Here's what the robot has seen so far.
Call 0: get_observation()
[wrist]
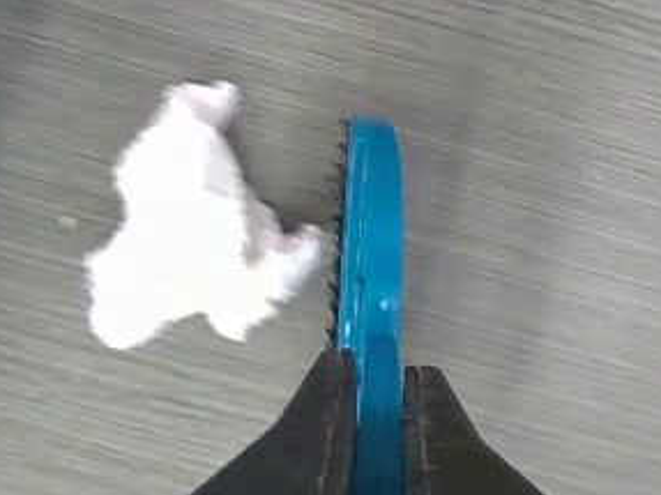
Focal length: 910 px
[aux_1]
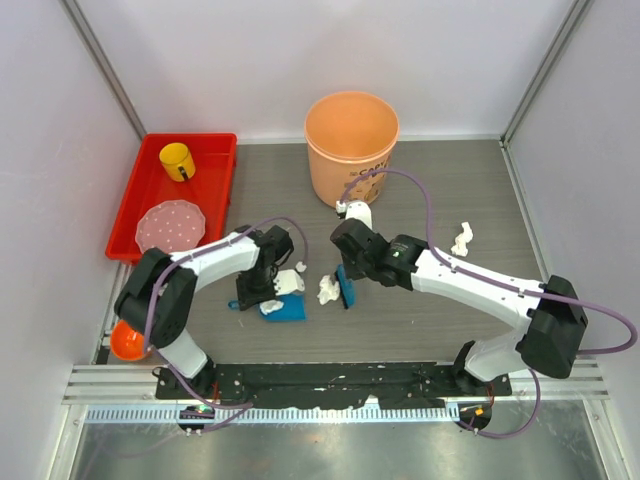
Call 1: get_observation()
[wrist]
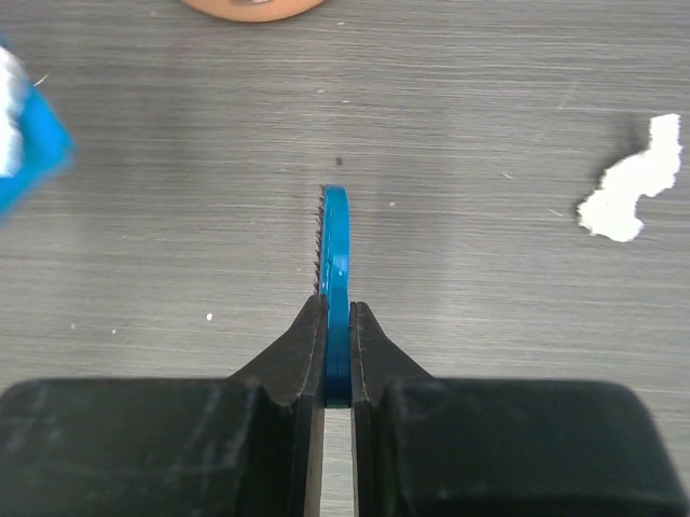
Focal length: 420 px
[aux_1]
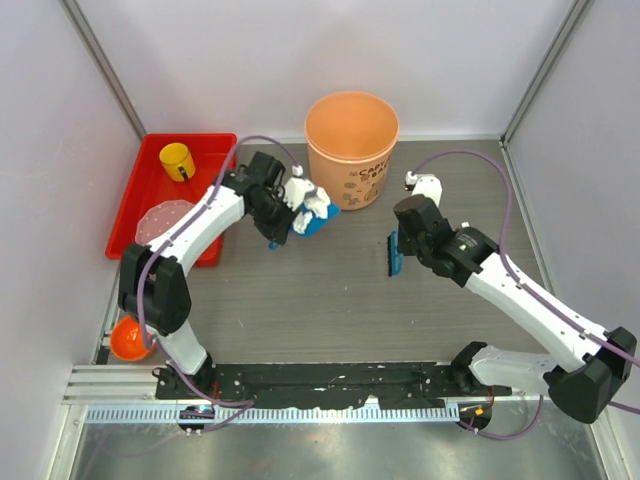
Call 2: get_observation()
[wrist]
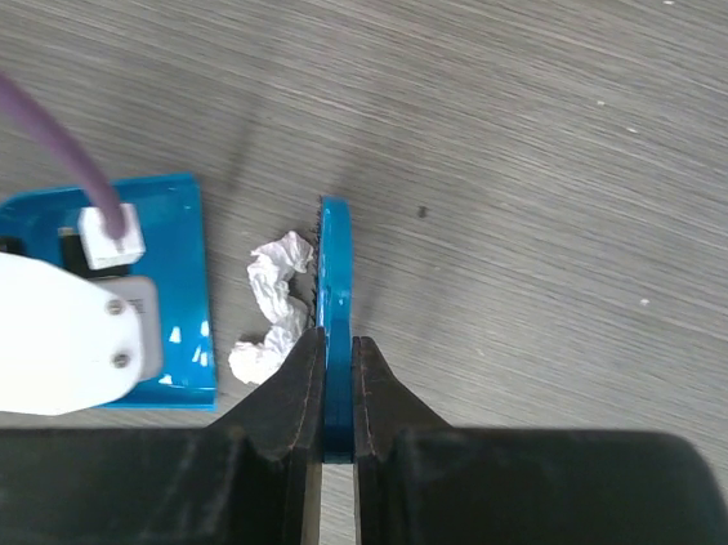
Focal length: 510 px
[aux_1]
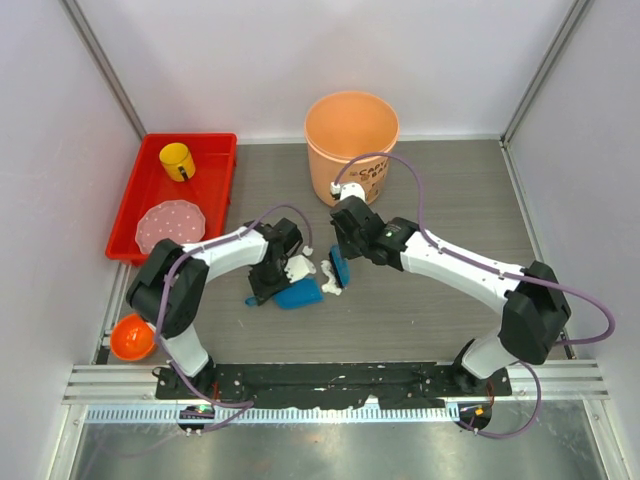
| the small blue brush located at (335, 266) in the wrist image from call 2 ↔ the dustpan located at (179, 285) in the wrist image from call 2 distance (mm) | 166 |
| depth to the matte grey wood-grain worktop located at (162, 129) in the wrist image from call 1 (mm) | 341 |
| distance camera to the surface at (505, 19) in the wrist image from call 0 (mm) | 263 |
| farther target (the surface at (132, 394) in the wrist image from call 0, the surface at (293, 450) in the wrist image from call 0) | surface at (132, 394) in the wrist image from call 0 |
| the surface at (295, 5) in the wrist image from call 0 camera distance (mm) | 267 |
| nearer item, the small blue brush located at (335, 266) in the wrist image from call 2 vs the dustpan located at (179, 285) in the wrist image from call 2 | small blue brush |
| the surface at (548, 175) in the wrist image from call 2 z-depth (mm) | 267 |
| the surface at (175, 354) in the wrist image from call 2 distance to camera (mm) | 280 |
